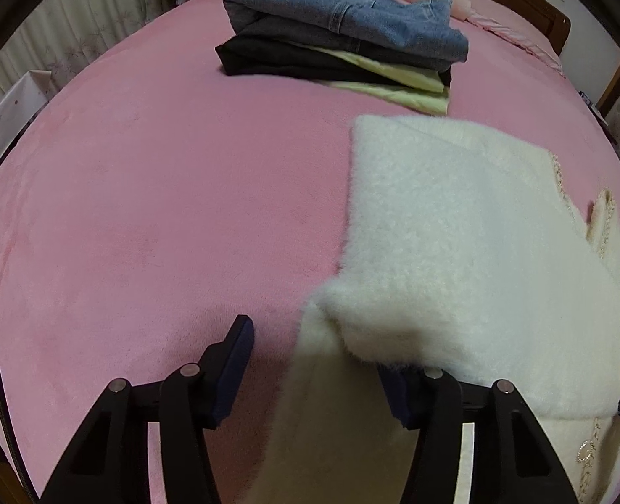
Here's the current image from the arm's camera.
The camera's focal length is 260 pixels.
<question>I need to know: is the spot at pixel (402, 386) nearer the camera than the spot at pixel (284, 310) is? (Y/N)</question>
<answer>Y</answer>
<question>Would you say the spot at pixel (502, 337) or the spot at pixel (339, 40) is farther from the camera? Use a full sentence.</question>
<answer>Between the spot at pixel (502, 337) and the spot at pixel (339, 40), the object deeper in the scene is the spot at pixel (339, 40).</answer>
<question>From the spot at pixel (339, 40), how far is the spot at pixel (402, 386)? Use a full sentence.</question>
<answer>The vector from the spot at pixel (339, 40) to the spot at pixel (402, 386) has a length of 27.0 cm.</answer>
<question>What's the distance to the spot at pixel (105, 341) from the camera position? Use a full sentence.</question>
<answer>The range from the camera to the spot at pixel (105, 341) is 11.4 cm.</answer>
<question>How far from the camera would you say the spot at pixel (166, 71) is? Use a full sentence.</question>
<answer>The distance between the lens and the spot at pixel (166, 71) is 25.1 cm.</answer>
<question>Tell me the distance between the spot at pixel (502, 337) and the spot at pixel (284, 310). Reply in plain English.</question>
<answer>Straight-line distance, the spot at pixel (502, 337) to the spot at pixel (284, 310): 11.2 cm.</answer>
